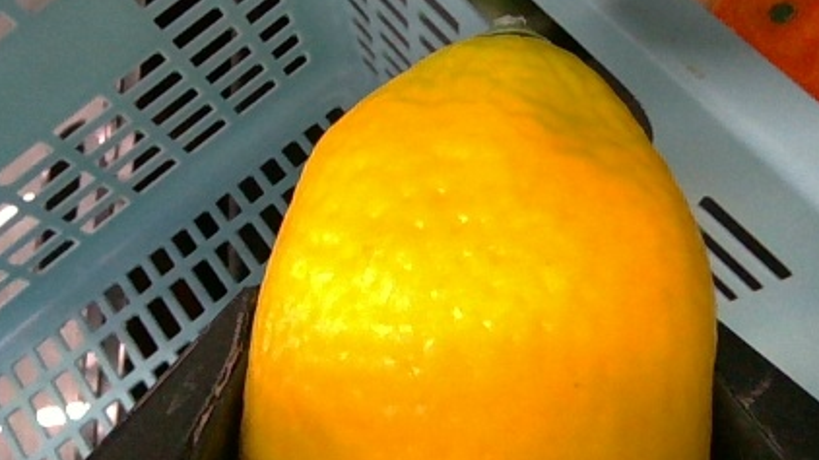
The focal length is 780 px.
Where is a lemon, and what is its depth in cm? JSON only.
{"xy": [484, 327], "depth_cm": 6.8}
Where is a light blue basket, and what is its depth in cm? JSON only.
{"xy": [59, 57], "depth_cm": 26.8}
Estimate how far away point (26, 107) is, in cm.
27.5
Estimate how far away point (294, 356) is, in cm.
7.2
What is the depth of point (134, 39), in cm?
29.1
